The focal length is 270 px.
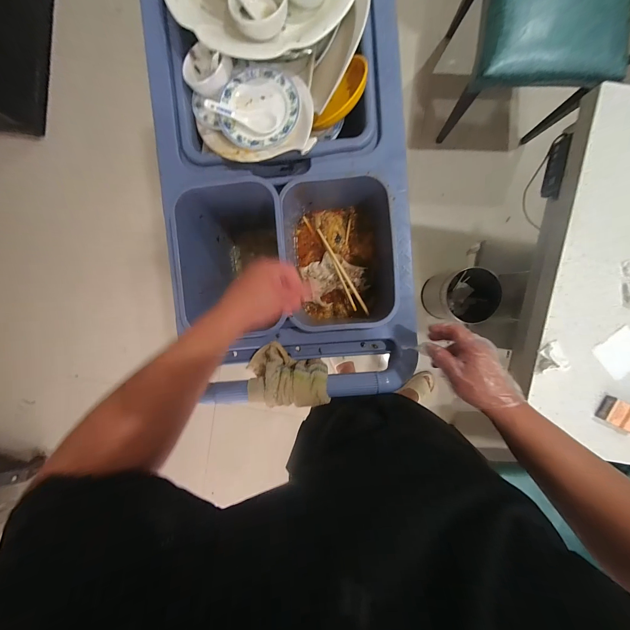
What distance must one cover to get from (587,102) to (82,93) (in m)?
2.011

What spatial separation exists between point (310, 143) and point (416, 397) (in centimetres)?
118.3

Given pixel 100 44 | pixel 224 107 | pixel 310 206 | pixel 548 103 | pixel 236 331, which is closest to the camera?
pixel 236 331

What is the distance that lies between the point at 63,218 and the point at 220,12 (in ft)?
5.335

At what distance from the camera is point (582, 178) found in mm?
570

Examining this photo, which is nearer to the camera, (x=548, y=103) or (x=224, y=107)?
(x=224, y=107)

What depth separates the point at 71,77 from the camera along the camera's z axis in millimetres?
1314

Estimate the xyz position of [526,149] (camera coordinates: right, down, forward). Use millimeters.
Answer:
(984, -772, 1273)

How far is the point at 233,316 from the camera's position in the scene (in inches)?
12.85

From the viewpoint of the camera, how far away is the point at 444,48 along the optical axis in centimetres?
119.7

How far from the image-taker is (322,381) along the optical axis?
467 mm

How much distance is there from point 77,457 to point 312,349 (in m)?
0.386

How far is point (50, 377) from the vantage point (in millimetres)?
1507

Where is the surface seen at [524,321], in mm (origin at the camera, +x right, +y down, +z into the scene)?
(532, 16, 695)

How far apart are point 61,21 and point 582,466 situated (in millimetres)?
2225

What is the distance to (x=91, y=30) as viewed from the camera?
1.265 metres

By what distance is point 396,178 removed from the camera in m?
0.502

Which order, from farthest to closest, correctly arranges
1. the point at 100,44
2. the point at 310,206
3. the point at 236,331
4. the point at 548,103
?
the point at 100,44, the point at 548,103, the point at 310,206, the point at 236,331

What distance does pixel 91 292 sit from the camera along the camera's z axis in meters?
1.635

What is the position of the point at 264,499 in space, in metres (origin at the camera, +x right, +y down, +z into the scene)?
(-0.083, 0.304, 0.450)

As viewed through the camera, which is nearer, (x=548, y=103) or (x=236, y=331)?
(x=236, y=331)

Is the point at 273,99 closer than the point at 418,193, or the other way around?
the point at 273,99

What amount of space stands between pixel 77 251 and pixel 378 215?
6.114 feet
